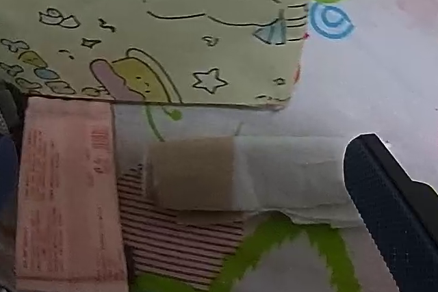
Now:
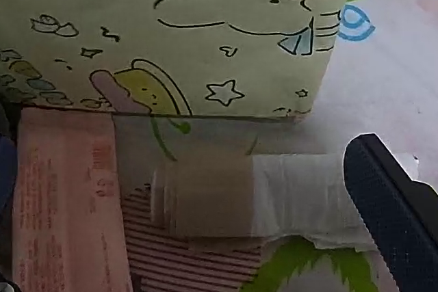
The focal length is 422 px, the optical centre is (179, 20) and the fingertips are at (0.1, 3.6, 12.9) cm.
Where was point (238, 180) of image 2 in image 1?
[222, 161]
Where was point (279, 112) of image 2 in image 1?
[260, 100]
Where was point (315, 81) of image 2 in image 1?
[291, 70]
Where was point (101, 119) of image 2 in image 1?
[100, 107]
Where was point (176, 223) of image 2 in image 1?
[165, 198]
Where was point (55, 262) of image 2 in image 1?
[55, 230]
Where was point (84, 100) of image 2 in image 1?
[85, 89]
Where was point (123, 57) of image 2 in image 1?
[119, 47]
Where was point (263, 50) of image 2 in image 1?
[241, 40]
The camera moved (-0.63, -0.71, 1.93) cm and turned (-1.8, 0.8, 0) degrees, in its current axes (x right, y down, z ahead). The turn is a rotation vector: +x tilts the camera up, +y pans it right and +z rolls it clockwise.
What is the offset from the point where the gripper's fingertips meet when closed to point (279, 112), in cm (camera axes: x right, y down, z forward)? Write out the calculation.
In image 1: (260, 100)
Lens distortion: small
Without the rotation = (260, 100) rotated by (1.8, -0.8, 0) degrees = (253, 86)
Disparity in x = 253 - 279 = -26 px
Pixels from centre = 253 - 179 = 74 px
Depth = (focal length * move right - pixels from centre * move ahead) / disparity = (422 * (-0.63) - 74 * 1.93) / (-26) = (-265.86 - 142.82) / (-26) = -408.68 / (-26) = 15.7 cm
Right of the camera: about 3.9 cm
Down from the camera: about 3.6 cm
From the fingertips = (right, down, depth) - fingertips = (3.9, 3.6, 15.7) - (0.1, 3.6, 12.9) = (3.8, 0.0, 2.8) cm
Between the fingers? no
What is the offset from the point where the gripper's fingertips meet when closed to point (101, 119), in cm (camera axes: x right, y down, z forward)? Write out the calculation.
In image 1: (100, 107)
Lens distortion: small
Without the rotation = (100, 107) rotated by (1.8, -0.8, 0) degrees = (94, 93)
Disparity in y = 93 - 119 = -26 px
Pixels from centre = 93 - 20 = 73 px
Depth = (focal length * move down - pixels from centre * move ahead) / disparity = (422 * (-0.71) - 73 * 1.93) / (-26) = (-299.62 - 140.89) / (-26) = -440.51 / (-26) = 16.9 cm
Right of the camera = (x - centre x) * depth / focal length = (101 - 179) * 16.9 / 422 = -3.1 cm
Down from the camera = (y - centre y) * depth / focal length = (119 - 20) * 16.9 / 422 = 4.0 cm
From the fingertips = (right, down, depth) - fingertips = (-3.1, 4.0, 16.9) - (0.1, 3.6, 12.9) = (-3.2, 0.4, 4.0) cm
Between the fingers? no
